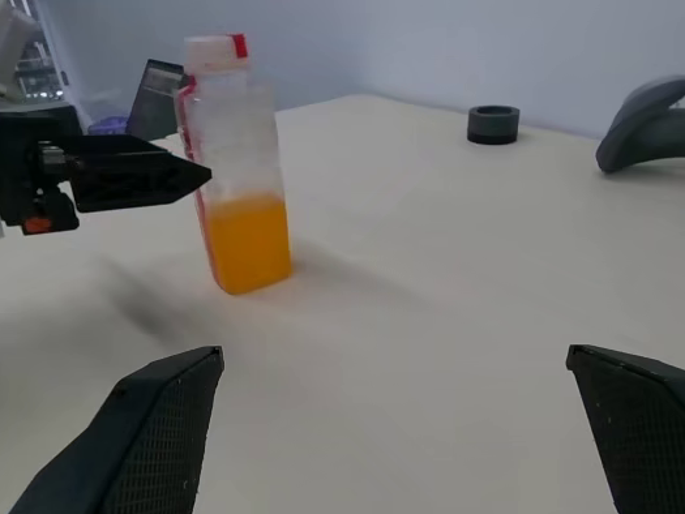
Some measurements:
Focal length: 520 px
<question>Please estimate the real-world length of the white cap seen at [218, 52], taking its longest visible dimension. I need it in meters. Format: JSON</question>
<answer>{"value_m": 0.035}</answer>
